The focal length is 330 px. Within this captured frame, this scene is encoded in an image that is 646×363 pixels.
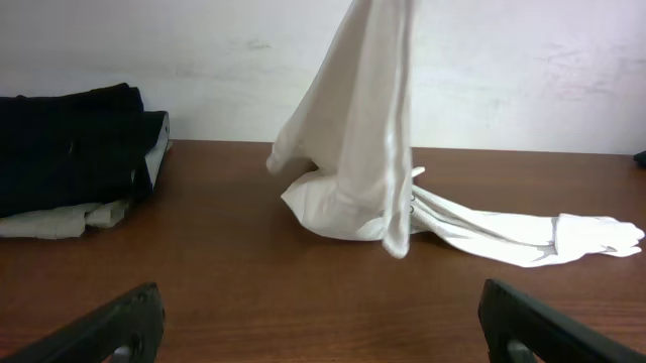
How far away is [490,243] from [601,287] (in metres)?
0.12

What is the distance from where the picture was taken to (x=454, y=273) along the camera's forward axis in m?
0.35

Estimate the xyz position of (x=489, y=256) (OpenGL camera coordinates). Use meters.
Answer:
(0.192, -0.087, -0.381)

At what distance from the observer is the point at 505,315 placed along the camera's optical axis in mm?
83

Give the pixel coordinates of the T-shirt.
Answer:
(359, 151)

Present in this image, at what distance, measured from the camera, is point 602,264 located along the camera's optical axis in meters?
0.38

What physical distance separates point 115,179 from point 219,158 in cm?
18.9

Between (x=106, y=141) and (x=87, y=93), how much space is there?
5.56 inches

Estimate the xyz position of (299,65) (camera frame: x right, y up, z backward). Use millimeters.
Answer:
(-43, 200, -558)

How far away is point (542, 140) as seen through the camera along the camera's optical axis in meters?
0.68

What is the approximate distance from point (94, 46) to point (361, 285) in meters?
0.55

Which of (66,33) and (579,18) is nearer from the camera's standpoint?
(66,33)

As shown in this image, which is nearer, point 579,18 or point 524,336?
point 524,336

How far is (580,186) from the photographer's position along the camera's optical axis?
22.08 inches

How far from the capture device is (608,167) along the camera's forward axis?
2.106 feet

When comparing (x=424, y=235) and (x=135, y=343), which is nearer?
(x=135, y=343)

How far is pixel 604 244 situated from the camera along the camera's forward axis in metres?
0.40

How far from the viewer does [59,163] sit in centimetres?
40.0
